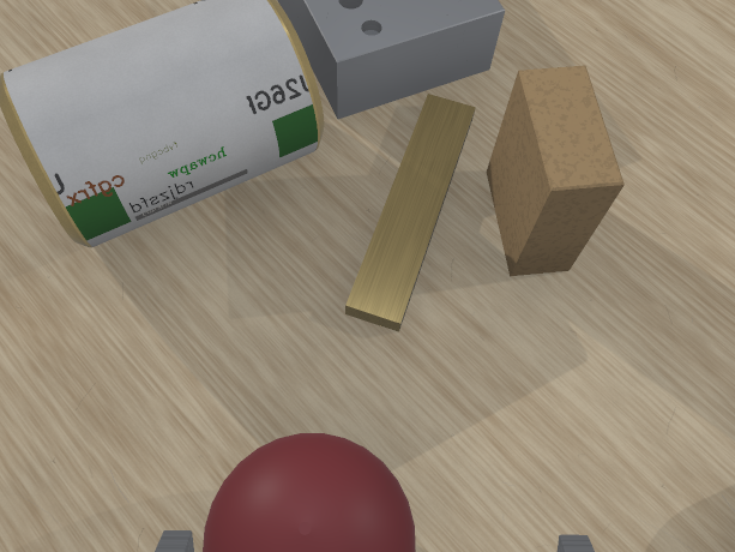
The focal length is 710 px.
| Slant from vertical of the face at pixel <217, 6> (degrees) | 72° |
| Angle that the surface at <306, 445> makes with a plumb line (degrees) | 40° |
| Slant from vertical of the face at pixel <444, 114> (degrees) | 90° |
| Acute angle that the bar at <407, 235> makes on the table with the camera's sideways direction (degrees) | 71° |
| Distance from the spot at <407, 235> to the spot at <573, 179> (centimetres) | 8 cm |
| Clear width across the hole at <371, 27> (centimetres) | 1 cm |
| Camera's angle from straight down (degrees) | 26° |
